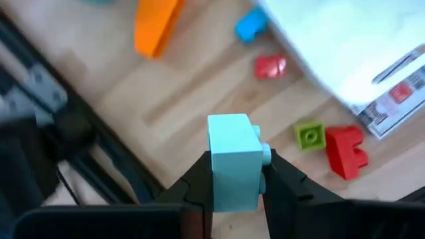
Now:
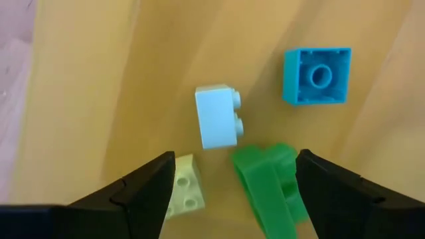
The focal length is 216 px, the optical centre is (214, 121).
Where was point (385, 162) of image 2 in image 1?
out of view
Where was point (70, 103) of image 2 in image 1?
out of view
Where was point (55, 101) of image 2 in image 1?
out of view
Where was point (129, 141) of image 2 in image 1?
out of view
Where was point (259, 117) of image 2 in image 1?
out of view
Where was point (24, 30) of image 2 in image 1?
out of view
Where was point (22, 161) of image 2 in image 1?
out of view
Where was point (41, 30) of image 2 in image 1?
out of view
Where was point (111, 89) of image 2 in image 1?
out of view
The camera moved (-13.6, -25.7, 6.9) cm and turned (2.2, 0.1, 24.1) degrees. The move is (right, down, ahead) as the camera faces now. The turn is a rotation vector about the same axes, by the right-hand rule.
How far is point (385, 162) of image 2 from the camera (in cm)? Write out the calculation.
In image 1: out of view, so can't triangulate
Depth by eye ≈ 16.8 cm
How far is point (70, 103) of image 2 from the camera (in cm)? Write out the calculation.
In image 1: out of view, so can't triangulate
Depth by eye ≈ 14.6 cm
